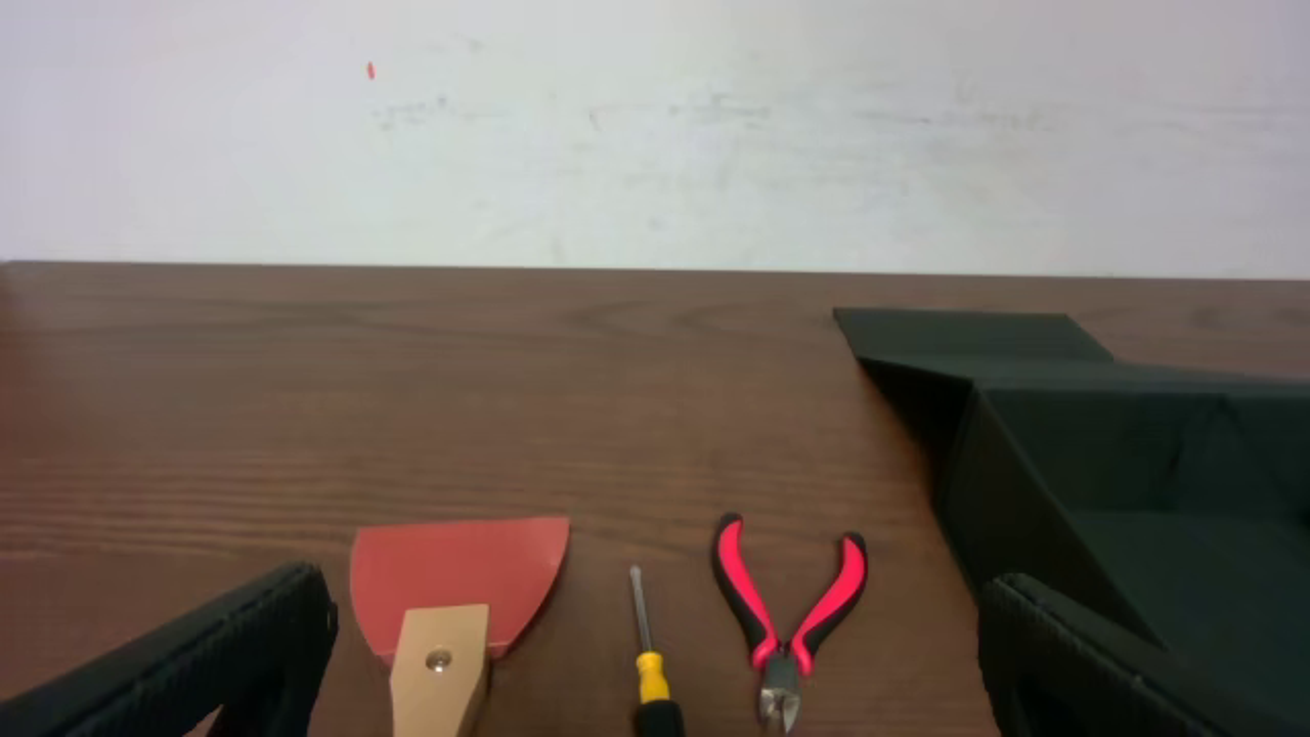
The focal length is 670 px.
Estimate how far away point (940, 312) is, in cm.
56.4
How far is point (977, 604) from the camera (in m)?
0.30
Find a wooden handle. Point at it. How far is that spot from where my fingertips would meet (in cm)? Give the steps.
Where the fingertips would meet: at (654, 605), depth ≈ 9.5 cm
Wooden handle: at (439, 666), depth ≈ 25.5 cm
Forward = object depth - fingertip depth = 25.5 - 9.5 = 16.0 cm
Right of the fingertips ≈ -8.5 cm
Down from the fingertips ≈ 8.1 cm
Distance = √(forward² + right² + down²) = √(16.0² + (-8.5)² + 8.1²) = 19.8 cm
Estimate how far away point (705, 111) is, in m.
0.60
